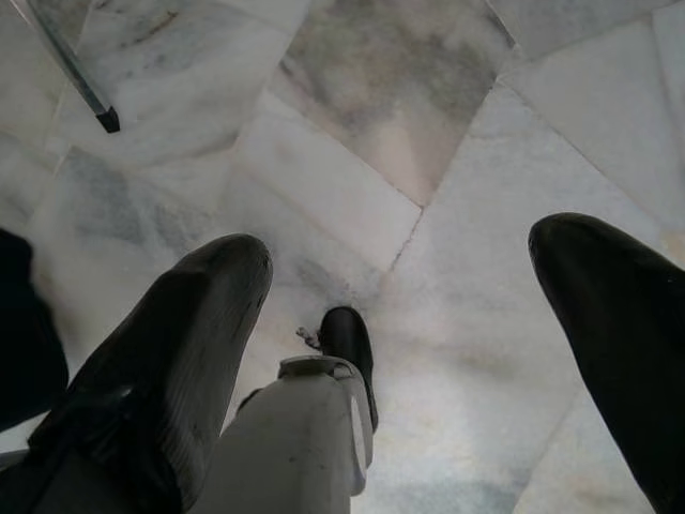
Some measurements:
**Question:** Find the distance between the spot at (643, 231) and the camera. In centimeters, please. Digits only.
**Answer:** 62.7

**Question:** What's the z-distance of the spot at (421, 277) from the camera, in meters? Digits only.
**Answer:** 0.641

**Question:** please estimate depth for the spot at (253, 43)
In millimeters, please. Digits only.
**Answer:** 662

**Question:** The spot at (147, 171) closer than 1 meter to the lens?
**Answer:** yes

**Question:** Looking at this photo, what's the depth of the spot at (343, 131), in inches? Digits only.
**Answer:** 25.7

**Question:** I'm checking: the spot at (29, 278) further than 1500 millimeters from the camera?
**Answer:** no

